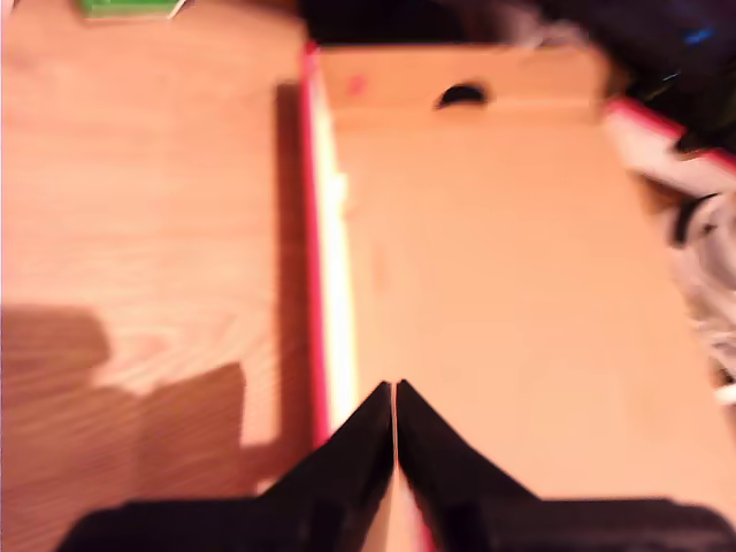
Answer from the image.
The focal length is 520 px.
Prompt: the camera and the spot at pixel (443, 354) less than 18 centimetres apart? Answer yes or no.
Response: No.

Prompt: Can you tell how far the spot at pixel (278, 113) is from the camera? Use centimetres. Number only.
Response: 35.8

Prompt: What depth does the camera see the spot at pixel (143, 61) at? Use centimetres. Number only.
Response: 31.9

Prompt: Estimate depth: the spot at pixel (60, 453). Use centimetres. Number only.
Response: 21.3

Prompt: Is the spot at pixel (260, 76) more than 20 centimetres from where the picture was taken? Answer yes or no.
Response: Yes.

